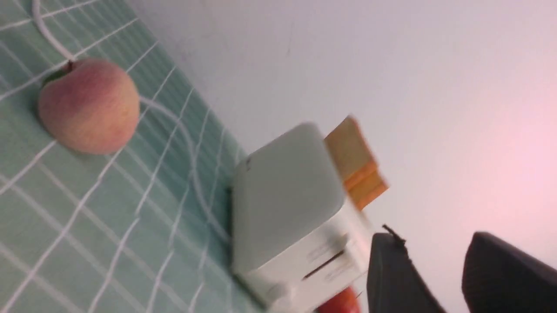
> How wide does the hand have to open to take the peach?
approx. 7.6 centimeters
